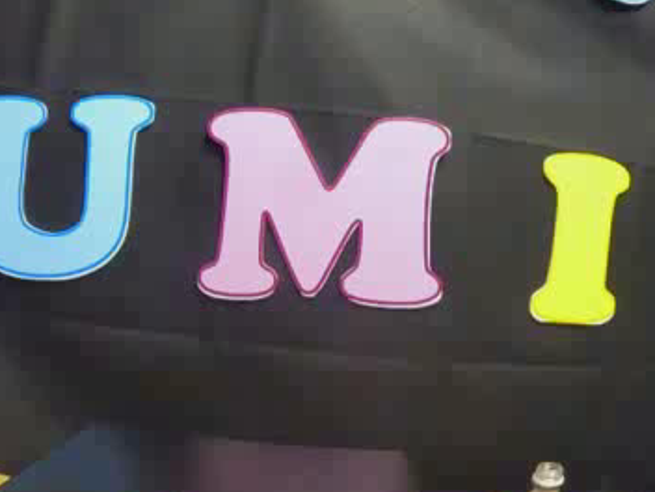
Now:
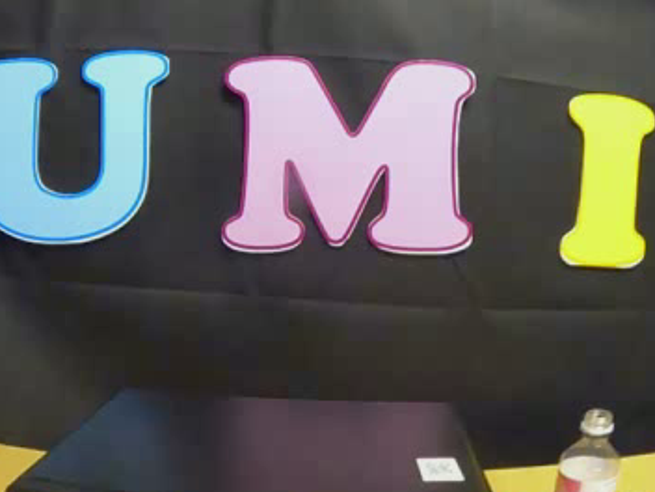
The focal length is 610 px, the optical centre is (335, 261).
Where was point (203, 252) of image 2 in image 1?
[178, 295]
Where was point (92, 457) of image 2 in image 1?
[60, 483]
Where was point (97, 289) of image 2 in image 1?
[72, 325]
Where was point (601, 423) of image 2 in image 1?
[552, 476]
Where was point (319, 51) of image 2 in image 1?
[300, 104]
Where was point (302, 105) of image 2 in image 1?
[281, 157]
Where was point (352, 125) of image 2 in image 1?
[329, 179]
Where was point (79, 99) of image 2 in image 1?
[66, 140]
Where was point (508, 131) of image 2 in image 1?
[483, 189]
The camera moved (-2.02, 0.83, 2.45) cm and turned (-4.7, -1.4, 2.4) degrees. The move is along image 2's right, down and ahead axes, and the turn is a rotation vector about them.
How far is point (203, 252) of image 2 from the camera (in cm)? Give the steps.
Match in image 1: (178, 295)
Lens distortion: small
Corrected for the turn = (178, 295) rotated by (4.7, 1.4, -2.4) degrees = (195, 251)
Shift in x = 195 - 203 = -8 px, too small to triangulate
Depth by eye ≈ 86.4 cm
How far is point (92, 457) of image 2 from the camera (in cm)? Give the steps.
Match in image 1: (60, 483)
Lens distortion: too large to triangulate
Depth by eye ≈ 40.0 cm
